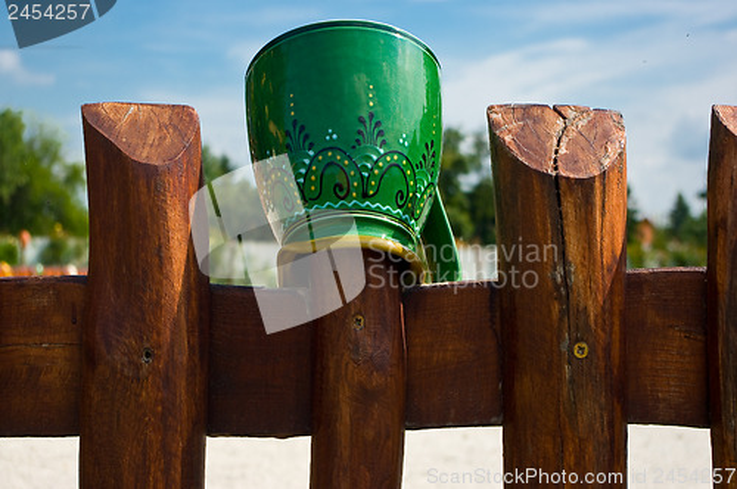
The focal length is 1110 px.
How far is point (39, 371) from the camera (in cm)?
80.1
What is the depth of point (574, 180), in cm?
78.0
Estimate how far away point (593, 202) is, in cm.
78.4
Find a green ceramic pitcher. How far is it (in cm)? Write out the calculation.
Position in the image: (350, 142)
Endpoints: (302, 27), (426, 280)
Span in the image = sqrt((426 - 302)**2 + (280 - 27)**2) = 282 px
Physical span ~ 20.1 cm
Distance = focal length * physical span / span in the image = 1110 * 20.1 / 282 = 79.1 cm
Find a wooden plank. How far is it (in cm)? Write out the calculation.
Position in the image: (666, 346)
Endpoints: (665, 268), (668, 423)
Span in the image = sqrt((668 - 665)**2 + (423 - 268)**2) = 155 px
Physical span ~ 11.5 cm
Distance = focal length * physical span / span in the image = 1110 * 11.5 / 155 = 82.4 cm
